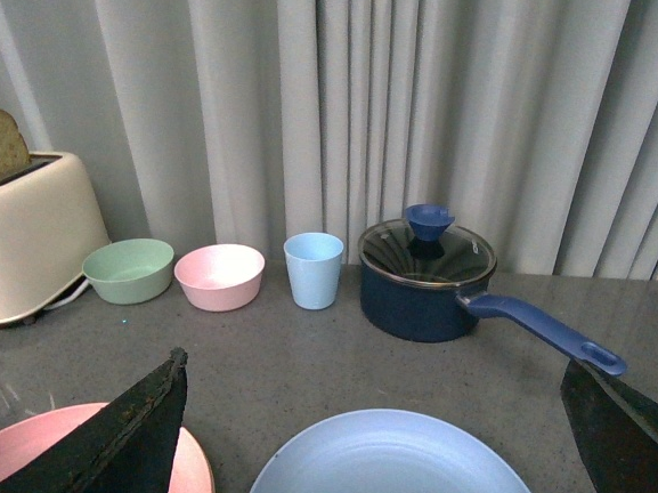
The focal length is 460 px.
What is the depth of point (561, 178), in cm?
59.9
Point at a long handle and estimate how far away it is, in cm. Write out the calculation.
Pixel: (484, 306)
Edge pixels: (471, 296), (625, 363)
Size in the image = sqrt((625 - 471)^2 + (363 - 296)^2) = 168 px
Physical size: about 15.9 cm
Depth = focal length * physical size / size in the image = 460 * 15.9 / 168 = 43.5 cm
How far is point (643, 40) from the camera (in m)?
0.510
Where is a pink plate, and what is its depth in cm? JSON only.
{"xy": [9, 449], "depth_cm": 37.5}
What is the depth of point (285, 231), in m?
0.712
